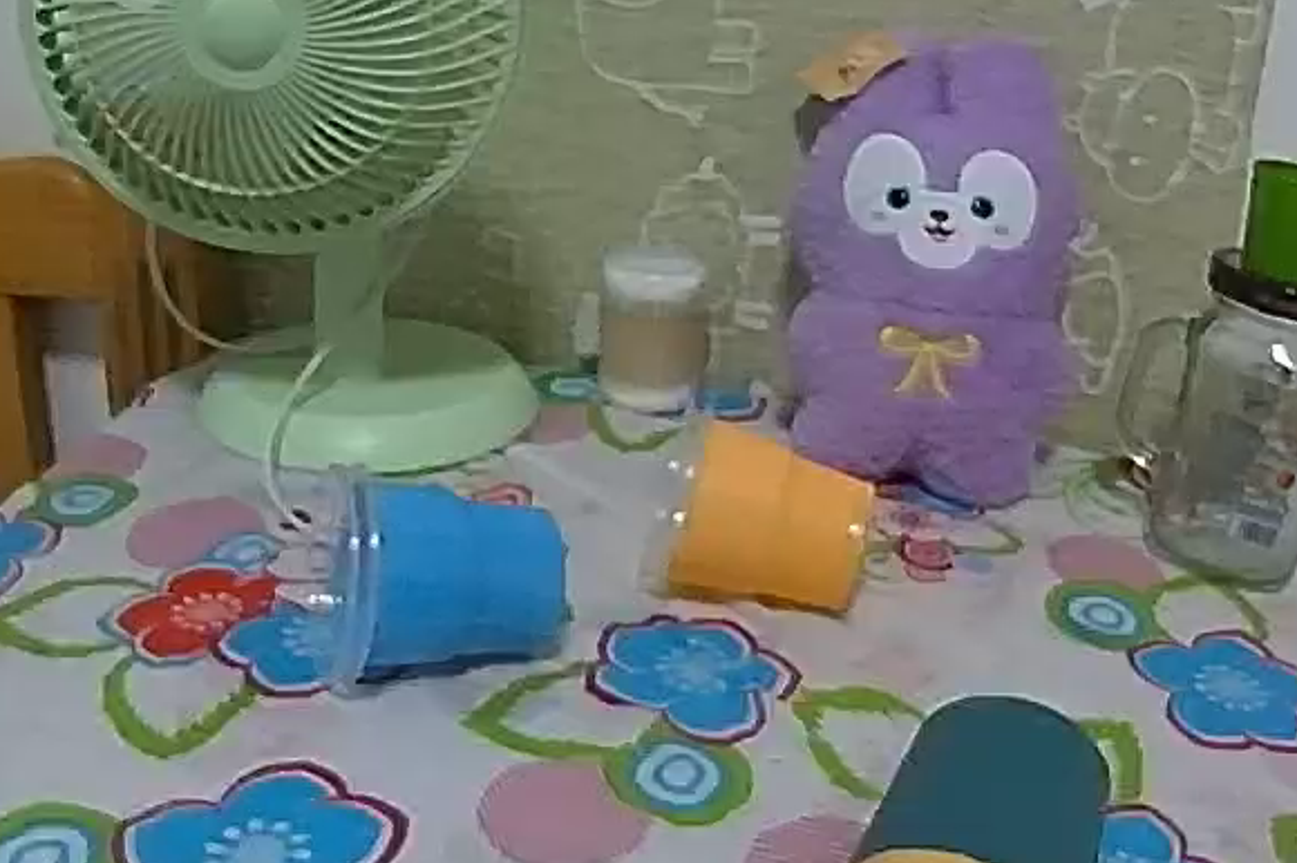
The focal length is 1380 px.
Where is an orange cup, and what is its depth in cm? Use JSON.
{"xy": [754, 517], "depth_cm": 51.3}
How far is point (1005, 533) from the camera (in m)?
0.609
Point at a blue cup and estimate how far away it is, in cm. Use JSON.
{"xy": [408, 577], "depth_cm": 45.9}
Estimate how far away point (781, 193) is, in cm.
69.9
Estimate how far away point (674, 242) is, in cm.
72.9
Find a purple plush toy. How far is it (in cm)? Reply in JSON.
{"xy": [942, 204], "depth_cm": 60.1}
